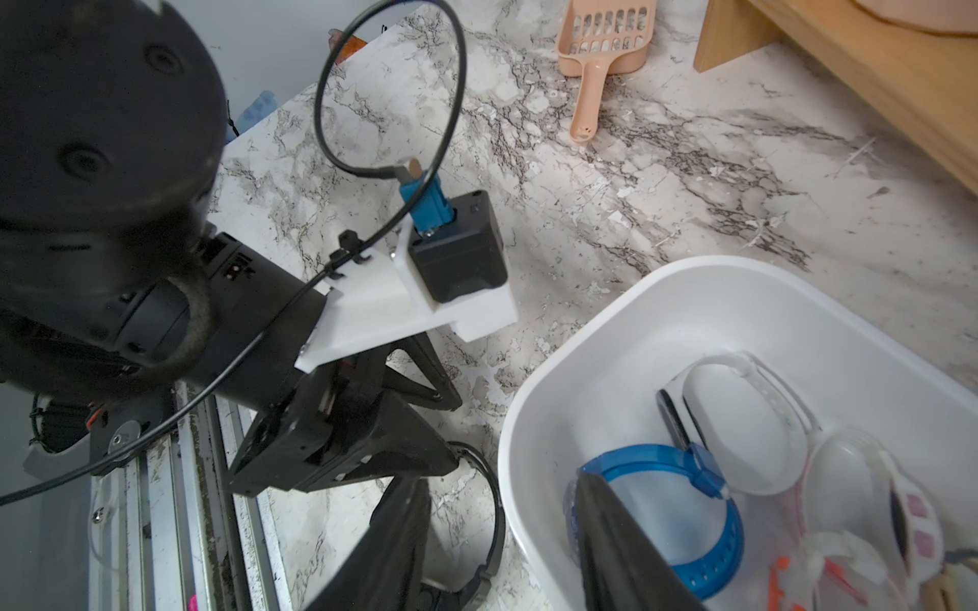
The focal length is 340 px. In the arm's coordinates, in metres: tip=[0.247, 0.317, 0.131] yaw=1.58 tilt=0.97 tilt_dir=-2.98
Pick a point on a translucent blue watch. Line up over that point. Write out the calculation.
Translucent blue watch: at (661, 508)
Spot straight below the gripper: (524, 498)
Gap right in the picture ≈ 0.065 m
Gap up in the picture ≈ -0.003 m
Picture right, in the arm's axes = (cos(yaw), sin(yaw)) = (cos(1.58), sin(1.58)) = (-0.009, 1.000)
Picture up, in the arm's axes = (-sin(yaw), cos(yaw)) = (-1.000, -0.009)
Move = gap right × picture right + gap up × picture up = 0.065 × (-0.009, 1.000) + (-0.003) × (-1.000, -0.009) = (0.002, 0.065) m
Target = tip + move = (0.247, 0.317) + (0.002, 0.065) = (0.249, 0.382) m
Length of the move = √(0.002² + 0.065²) = 0.065 m
Lined up before moving (within 0.02 m)? 0.065 ≥ 0.02, so no
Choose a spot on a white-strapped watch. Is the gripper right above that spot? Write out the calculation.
White-strapped watch: at (740, 418)
Spot straight below the gripper: (524, 498)
Gap right in the picture ≈ 0.112 m
Gap up in the picture ≈ 0.038 m
Picture right, in the arm's axes = (cos(yaw), sin(yaw)) = (cos(1.58), sin(1.58)) = (-0.009, 1.000)
Picture up, in the arm's axes = (-sin(yaw), cos(yaw)) = (-1.000, -0.009)
Move = gap right × picture right + gap up × picture up = 0.112 × (-0.009, 1.000) + 0.038 × (-1.000, -0.009) = (-0.039, 0.112) m
Target = tip + move = (0.247, 0.317) + (-0.039, 0.112) = (0.208, 0.429) m
Length of the move = √((-0.039)² + 0.112²) = 0.119 m
Lined up (within 0.02 m)? 0.119 ≥ 0.02, so no
